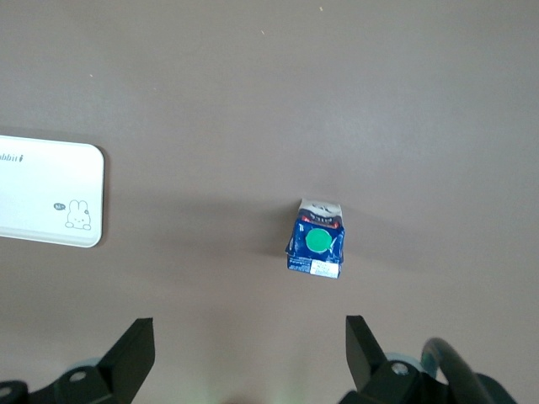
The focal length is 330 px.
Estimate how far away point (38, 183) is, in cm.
69.4
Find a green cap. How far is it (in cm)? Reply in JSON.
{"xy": [318, 240], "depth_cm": 45.0}
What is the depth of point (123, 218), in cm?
68.7
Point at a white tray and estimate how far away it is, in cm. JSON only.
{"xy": [51, 180], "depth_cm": 68.9}
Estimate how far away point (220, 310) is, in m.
0.689
